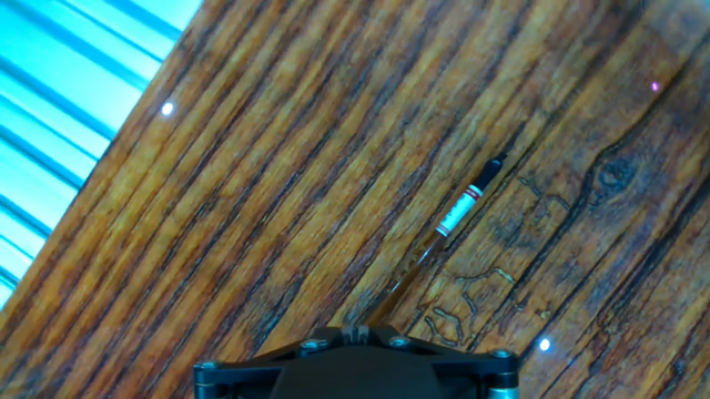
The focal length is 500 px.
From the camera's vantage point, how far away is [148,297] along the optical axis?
0.333 metres

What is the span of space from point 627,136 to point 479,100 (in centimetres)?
9.3

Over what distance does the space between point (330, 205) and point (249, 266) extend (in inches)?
2.62

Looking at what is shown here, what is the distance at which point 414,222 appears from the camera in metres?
0.320

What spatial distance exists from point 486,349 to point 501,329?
16 mm

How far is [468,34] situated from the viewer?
0.324 meters

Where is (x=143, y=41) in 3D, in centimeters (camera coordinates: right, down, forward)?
(-14.8, -11.3, 34.5)

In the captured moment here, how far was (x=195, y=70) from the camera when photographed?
0.340m

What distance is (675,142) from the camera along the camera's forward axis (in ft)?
1.011

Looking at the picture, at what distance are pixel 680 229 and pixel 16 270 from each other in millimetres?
432

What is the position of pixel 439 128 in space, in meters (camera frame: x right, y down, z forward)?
(0.052, -0.051, 0.322)

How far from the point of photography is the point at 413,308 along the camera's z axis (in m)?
0.317

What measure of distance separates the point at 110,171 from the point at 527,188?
0.904 feet

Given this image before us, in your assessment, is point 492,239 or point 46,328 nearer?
point 492,239

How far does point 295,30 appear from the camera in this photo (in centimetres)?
33.5

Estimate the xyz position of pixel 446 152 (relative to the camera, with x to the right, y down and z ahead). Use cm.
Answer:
(5.6, -3.5, 32.1)

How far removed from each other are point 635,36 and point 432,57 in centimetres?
12.6

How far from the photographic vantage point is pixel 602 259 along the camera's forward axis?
0.309 metres

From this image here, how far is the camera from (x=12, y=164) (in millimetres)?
348

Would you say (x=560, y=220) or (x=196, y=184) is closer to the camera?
(x=560, y=220)

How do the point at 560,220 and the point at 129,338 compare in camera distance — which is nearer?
the point at 560,220
